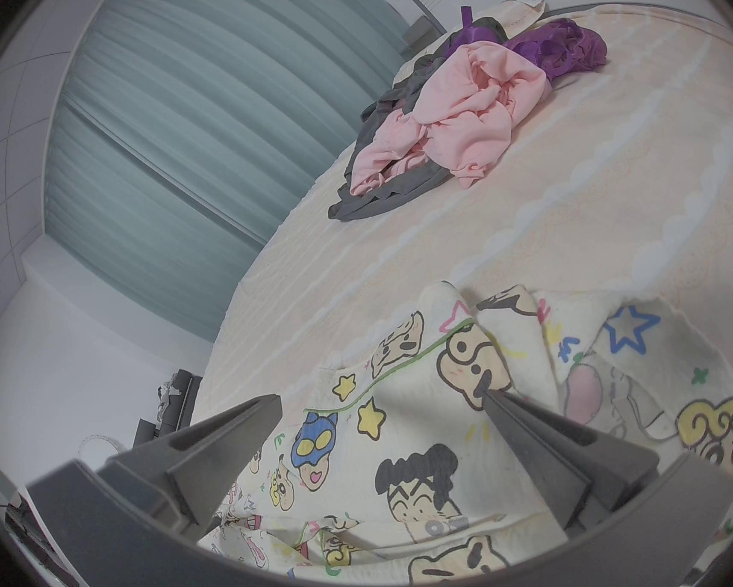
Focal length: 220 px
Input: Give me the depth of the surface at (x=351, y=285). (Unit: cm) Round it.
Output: approx. 25 cm
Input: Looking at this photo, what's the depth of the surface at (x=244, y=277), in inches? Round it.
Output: approx. 51 in
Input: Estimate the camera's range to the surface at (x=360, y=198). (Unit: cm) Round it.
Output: approx. 32 cm
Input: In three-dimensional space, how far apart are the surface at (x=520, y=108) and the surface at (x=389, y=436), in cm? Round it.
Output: approx. 30 cm
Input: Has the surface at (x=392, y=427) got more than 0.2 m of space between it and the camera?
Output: nope
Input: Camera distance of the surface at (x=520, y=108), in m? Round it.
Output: approx. 0.15 m
